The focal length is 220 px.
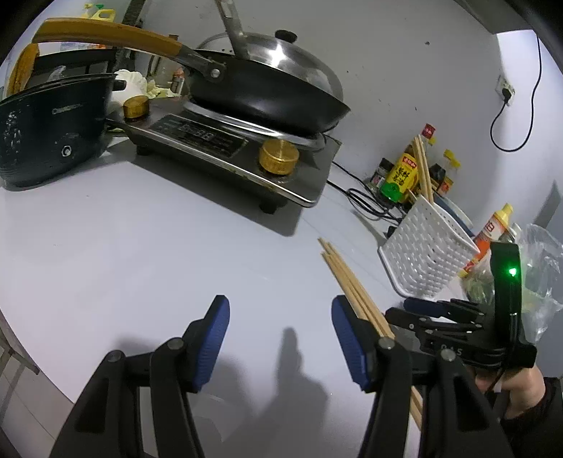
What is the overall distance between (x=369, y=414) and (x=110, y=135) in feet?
1.84

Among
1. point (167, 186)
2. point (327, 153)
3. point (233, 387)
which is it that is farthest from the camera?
point (327, 153)

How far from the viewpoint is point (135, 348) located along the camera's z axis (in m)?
0.11

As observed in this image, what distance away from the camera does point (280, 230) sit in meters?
0.28

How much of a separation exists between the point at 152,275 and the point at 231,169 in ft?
0.43

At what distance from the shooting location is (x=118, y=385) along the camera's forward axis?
0.145ft

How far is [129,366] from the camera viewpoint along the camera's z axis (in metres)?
0.06

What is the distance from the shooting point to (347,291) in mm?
229

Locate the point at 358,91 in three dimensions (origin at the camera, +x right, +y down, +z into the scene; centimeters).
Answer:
(22.4, -40.3, 52.9)

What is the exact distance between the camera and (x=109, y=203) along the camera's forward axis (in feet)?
0.63

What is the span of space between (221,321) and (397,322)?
18.9 centimetres

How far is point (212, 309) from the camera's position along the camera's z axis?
101 millimetres

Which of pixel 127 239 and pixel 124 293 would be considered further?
pixel 127 239

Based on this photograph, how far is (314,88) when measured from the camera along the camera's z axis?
0.795 ft

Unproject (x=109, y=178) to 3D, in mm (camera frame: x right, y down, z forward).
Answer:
(-225, -70, 221)

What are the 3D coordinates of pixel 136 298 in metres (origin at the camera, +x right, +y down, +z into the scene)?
(-0.110, 0.051, 0.134)

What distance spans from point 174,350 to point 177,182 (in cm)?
25.1

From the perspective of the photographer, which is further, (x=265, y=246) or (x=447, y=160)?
(x=447, y=160)

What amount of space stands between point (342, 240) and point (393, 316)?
14.0cm

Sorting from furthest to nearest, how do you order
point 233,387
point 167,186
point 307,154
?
1. point 307,154
2. point 167,186
3. point 233,387

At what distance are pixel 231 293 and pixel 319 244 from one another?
0.472 feet

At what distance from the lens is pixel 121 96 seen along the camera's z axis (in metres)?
0.30

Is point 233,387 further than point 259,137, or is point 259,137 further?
point 259,137
